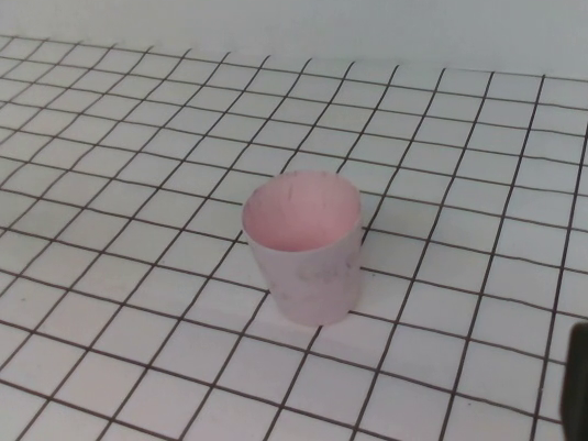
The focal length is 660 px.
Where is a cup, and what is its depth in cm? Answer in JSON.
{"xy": [301, 220], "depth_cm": 43.4}
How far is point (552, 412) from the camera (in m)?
0.40
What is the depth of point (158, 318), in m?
0.47
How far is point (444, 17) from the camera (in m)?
0.63
